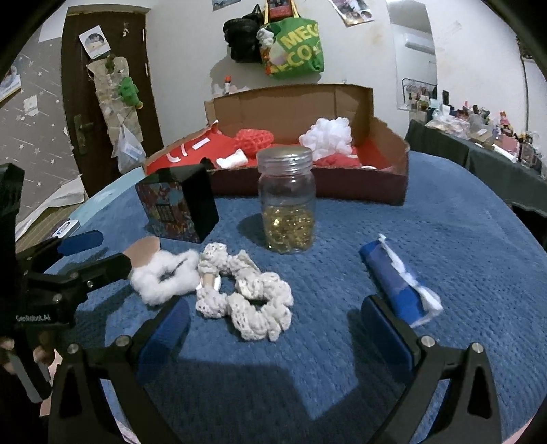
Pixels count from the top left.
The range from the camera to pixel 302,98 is 37cm.
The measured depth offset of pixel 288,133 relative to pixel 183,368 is 33cm.
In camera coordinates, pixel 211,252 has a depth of 15cm.
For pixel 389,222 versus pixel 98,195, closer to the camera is pixel 389,222.
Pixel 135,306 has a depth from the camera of 13cm.
